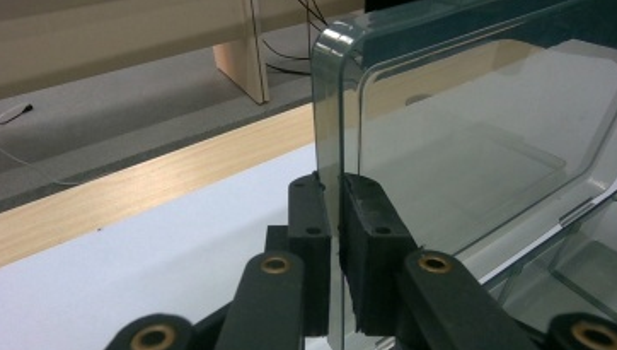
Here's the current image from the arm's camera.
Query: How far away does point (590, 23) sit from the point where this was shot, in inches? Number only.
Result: 6.9
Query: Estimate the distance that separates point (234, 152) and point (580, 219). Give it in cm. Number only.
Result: 28.4
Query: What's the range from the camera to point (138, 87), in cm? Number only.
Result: 198.5
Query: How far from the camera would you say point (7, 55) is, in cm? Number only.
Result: 117.9
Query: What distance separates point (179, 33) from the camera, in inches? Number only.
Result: 56.7
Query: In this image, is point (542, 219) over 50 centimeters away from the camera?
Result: no
